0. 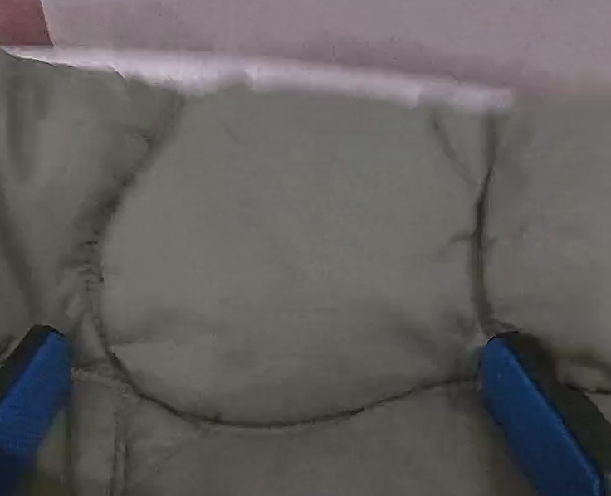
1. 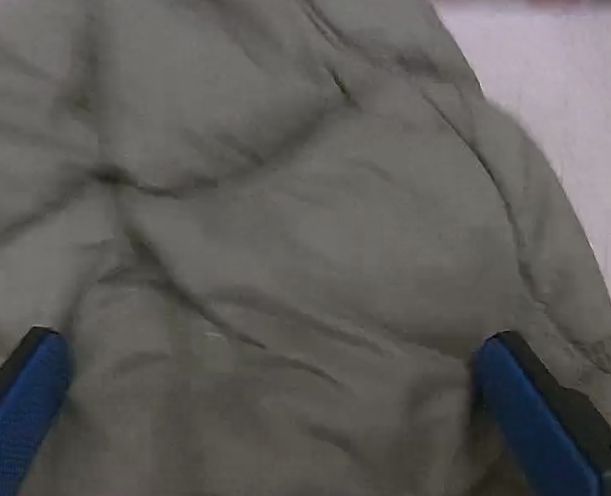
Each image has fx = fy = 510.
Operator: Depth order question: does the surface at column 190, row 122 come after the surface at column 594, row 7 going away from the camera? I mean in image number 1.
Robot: no
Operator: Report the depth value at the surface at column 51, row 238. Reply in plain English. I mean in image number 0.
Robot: 12.1 centimeters.
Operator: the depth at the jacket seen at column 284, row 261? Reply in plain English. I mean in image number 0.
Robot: Looks like 11.7 centimeters.
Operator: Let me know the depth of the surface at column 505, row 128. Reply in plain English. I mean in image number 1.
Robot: The surface at column 505, row 128 sits about 14.4 centimeters away.
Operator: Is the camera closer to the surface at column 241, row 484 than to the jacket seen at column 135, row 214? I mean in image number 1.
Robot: yes
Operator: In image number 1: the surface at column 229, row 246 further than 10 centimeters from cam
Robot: yes
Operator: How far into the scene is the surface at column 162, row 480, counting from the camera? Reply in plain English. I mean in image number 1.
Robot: I'd estimate 10.3 centimeters.
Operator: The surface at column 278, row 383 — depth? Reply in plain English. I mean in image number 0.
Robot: Estimated at 11.2 centimeters.
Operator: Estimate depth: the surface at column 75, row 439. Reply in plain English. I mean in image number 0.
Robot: Somewhere near 10.7 centimeters.
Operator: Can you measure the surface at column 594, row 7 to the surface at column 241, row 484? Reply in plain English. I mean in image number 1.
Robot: ~46.6 centimeters
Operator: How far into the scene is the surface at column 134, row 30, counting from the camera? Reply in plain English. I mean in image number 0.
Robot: Maybe 27.9 centimeters.
